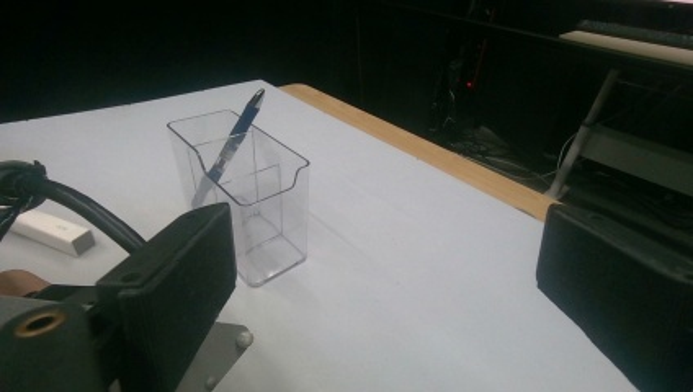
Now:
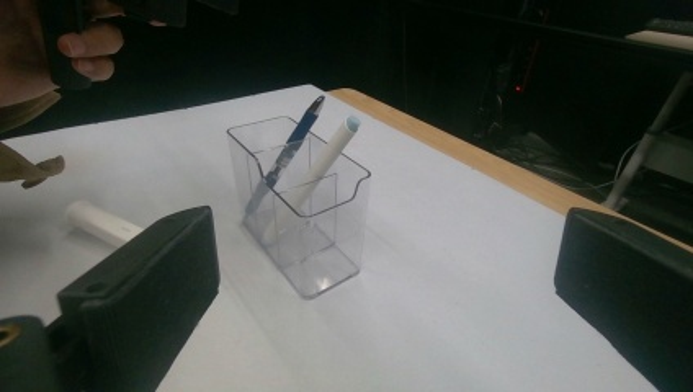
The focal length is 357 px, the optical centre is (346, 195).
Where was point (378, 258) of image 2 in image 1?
[325, 246]
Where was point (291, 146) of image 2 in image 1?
[234, 139]
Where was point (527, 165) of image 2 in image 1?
[479, 158]
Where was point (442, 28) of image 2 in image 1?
[394, 25]
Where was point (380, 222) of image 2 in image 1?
[327, 212]
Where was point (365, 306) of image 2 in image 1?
[311, 291]
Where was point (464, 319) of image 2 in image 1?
[405, 297]
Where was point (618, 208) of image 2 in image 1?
[560, 195]
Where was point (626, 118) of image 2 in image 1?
[565, 111]
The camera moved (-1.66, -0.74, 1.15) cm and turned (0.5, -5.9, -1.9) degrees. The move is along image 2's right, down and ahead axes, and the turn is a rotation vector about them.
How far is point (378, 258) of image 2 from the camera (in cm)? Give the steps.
Match in image 1: (325, 246)
Lens distortion: small
Without the rotation = (325, 246) rotated by (-0.5, 5.9, 1.9) degrees = (360, 249)
Shift in x = 360 - 378 = -18 px
Pixels from centre = 360 - 346 = 14 px
Depth = (focal length * move right - pixels from centre * move ahead) / shift = (357 * (-1.66) - 14 * 1.15) / (-18) = (-592.62 - 16.1) / (-18) = -608.72 / (-18) = 33.8 cm
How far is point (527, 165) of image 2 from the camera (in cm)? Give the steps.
Match in image 1: (479, 158)
Lens distortion: small
Without the rotation = (479, 158) rotated by (-0.5, 5.9, 1.9) degrees = (524, 165)
Shift in x = 524 - 527 = -3 px, too small to triangulate
Depth by eye ~ 194.3 cm
